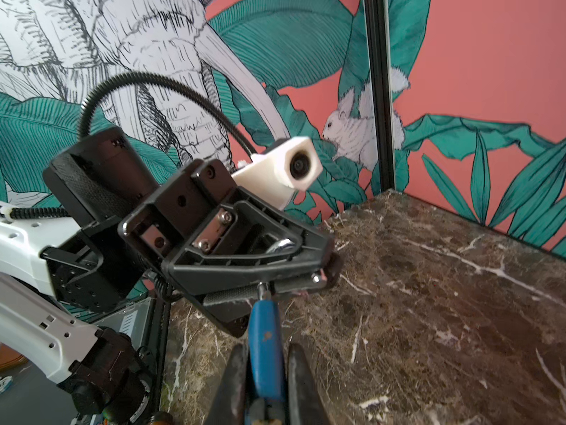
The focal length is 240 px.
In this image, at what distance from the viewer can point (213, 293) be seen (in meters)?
0.131

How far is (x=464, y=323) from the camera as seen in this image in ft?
1.247

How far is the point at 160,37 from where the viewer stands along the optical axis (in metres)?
0.474

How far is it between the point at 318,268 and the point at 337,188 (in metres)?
0.682

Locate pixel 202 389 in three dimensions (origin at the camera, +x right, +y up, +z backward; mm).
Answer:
(-138, -282, -387)

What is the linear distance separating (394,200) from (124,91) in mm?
714

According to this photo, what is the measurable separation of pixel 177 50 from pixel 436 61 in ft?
1.804

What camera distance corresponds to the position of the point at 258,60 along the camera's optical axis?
1.834 ft

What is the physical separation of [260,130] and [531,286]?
58.0 cm

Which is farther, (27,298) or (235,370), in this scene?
(27,298)

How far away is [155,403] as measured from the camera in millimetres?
383

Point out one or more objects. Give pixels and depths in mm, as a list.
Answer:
- blue key (265, 323): 91 mm

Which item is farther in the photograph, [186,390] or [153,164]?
[153,164]

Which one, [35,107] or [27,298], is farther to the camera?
[35,107]

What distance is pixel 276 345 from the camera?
0.273 ft

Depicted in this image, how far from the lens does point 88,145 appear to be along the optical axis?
15.5 cm

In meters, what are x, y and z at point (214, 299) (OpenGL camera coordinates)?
(-0.038, -0.045, -0.128)

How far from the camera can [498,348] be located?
34.3 centimetres
